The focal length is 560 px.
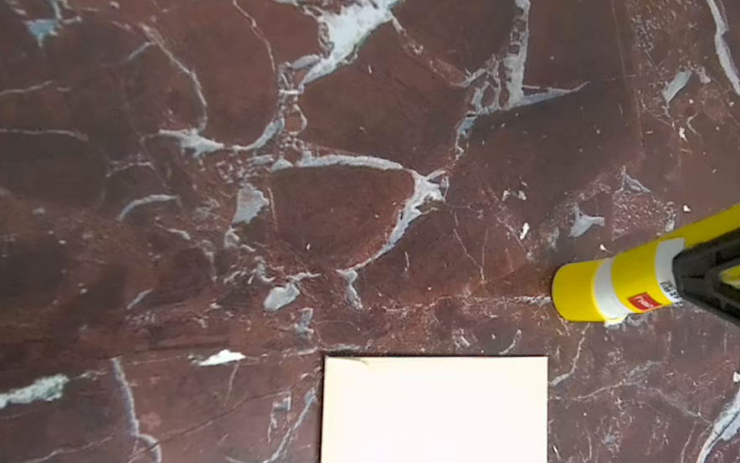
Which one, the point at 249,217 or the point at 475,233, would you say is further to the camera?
the point at 475,233

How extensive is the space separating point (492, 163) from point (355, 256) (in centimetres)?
7.9

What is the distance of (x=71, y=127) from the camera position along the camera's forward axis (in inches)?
6.90

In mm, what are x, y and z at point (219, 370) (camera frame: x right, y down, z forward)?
(-49, 43, 185)

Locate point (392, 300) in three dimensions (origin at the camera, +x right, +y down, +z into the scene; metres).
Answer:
(0.009, 0.026, 0.218)

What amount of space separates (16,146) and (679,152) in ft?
1.029

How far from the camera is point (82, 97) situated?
0.583 ft

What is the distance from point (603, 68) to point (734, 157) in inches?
4.76

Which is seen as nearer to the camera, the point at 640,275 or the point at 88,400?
the point at 88,400

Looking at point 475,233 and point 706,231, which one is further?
point 475,233

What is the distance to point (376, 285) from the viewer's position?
0.706 feet

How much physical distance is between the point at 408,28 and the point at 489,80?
0.144 feet

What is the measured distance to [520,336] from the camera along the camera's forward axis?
246mm

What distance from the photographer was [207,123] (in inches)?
7.63

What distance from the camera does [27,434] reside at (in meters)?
0.160

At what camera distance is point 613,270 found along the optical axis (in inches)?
9.05

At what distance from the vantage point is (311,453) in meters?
0.196
